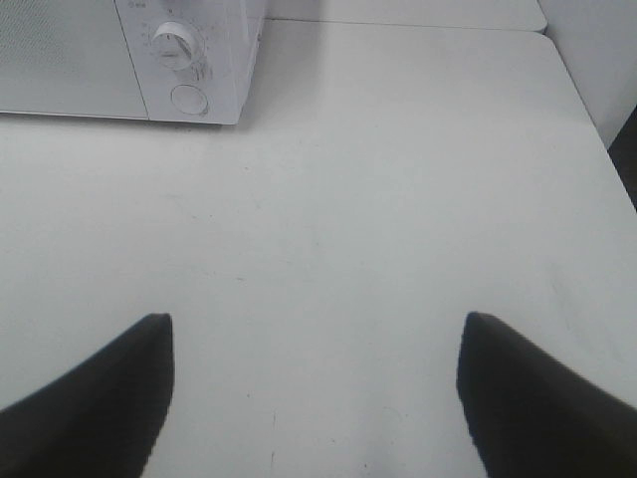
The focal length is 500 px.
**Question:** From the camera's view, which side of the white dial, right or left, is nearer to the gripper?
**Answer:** Right

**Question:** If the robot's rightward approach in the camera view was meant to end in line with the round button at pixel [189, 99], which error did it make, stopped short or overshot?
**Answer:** Overshot

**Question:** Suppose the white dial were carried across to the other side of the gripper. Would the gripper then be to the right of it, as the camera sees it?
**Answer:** No

